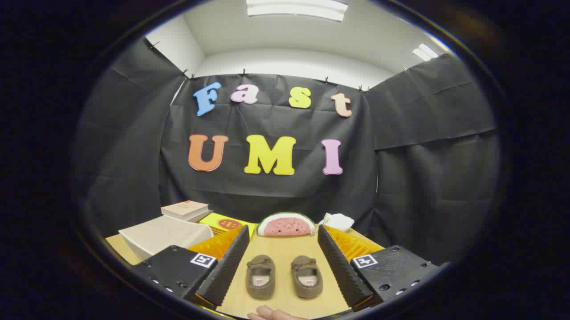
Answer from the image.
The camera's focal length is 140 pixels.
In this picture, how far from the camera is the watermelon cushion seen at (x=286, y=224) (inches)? 25.6in
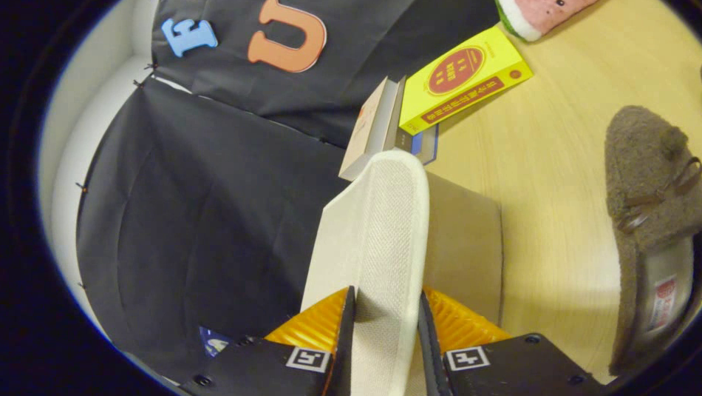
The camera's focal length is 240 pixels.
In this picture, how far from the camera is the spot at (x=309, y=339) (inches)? 3.4in
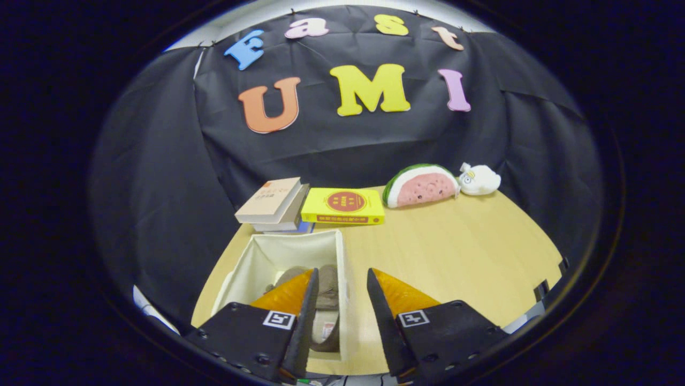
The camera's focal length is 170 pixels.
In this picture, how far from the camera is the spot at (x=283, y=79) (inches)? 24.6in
